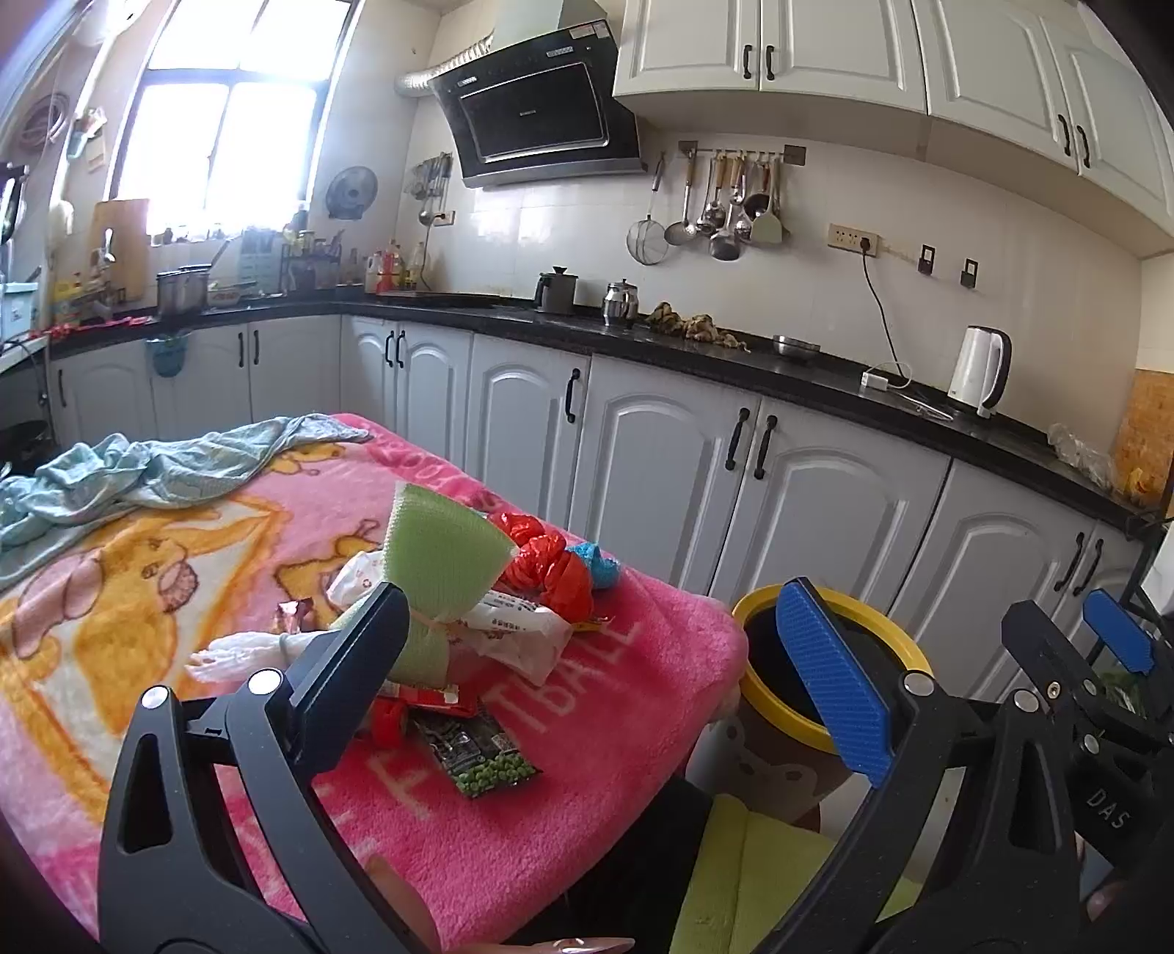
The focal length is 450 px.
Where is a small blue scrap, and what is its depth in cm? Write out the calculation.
Position in the image: (605, 571)
Edges: (585, 542), (612, 586)
Span in pixels = √((612 - 585)² + (586 - 542)²) = 52 px
Actual span ≈ 4.7 cm
Distance = focal length · actual span / span in pixels = 450 · 4.7 / 52 = 40.7 cm
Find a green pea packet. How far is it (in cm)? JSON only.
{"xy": [475, 750], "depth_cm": 21.5}
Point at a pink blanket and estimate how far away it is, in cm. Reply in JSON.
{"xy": [654, 654], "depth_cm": 33.3}
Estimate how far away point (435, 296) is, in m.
1.48
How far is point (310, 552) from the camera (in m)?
0.38
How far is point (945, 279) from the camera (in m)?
0.90
